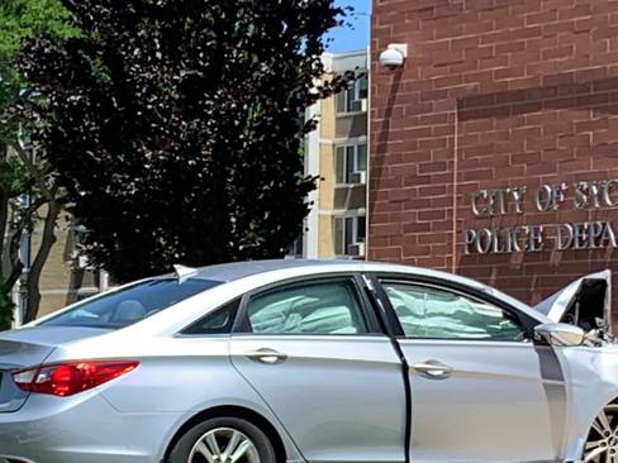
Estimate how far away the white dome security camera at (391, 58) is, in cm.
1444.5
